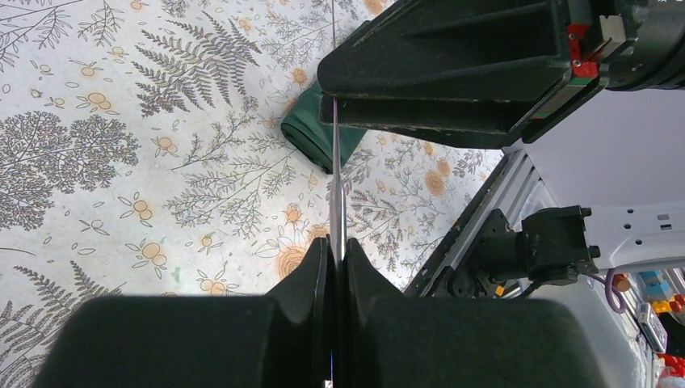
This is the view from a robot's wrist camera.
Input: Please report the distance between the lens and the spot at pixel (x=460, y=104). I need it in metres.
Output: 0.145
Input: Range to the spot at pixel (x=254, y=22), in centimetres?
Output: 40.0
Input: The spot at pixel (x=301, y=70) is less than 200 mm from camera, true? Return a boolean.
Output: false
